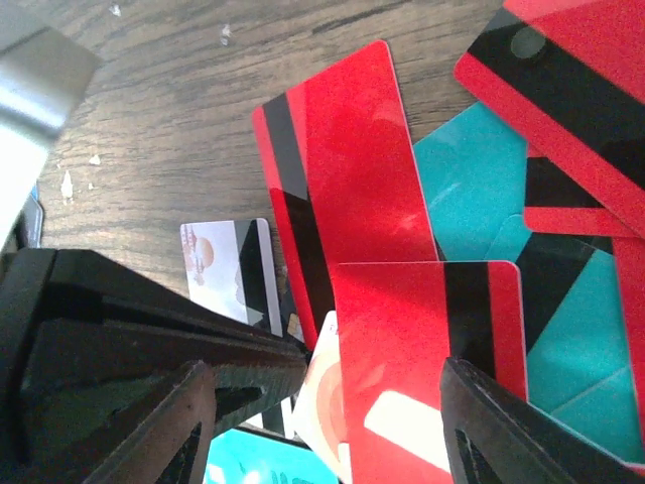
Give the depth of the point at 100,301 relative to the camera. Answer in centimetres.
10.4 cm or so.
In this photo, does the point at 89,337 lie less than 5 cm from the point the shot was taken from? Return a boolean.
False
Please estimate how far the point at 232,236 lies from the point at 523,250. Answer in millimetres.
Somewhere around 103 mm.
